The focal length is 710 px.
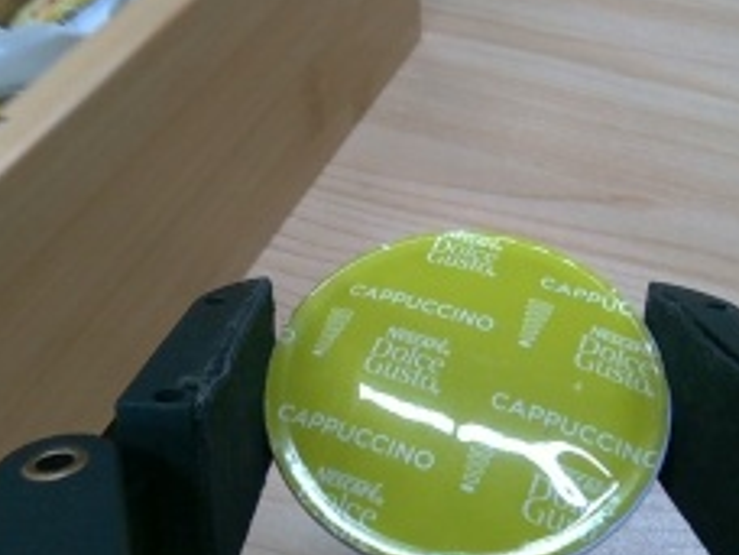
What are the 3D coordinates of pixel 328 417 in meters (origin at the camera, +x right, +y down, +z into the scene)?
(-0.005, 0.017, 0.083)

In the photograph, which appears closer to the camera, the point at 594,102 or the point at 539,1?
the point at 594,102

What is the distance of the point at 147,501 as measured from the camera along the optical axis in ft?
0.234

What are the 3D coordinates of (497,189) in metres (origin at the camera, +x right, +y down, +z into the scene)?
(0.038, -0.025, 0.206)

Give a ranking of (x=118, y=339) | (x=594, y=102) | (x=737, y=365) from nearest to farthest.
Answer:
(x=737, y=365) < (x=118, y=339) < (x=594, y=102)

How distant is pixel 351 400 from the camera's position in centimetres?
8.3

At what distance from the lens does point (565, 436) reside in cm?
7.8

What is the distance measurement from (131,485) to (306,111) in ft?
0.477

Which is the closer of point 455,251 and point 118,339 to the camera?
point 455,251

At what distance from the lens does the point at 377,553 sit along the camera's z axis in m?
0.075

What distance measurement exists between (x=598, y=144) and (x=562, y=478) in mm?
159

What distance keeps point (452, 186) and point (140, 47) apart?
100mm

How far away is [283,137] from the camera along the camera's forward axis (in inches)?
7.60

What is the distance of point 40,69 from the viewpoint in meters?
0.142

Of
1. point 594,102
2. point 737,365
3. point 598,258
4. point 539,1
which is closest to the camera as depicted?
point 737,365

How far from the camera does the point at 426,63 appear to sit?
24.7cm

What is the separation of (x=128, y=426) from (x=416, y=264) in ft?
0.131

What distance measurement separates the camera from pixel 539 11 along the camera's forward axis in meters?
0.260

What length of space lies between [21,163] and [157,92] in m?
0.034

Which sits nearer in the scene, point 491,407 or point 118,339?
point 491,407

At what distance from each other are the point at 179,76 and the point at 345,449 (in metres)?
0.099

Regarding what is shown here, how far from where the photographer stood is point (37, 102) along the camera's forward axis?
0.128 m

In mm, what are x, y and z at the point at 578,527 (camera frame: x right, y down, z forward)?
(23, 27, 74)
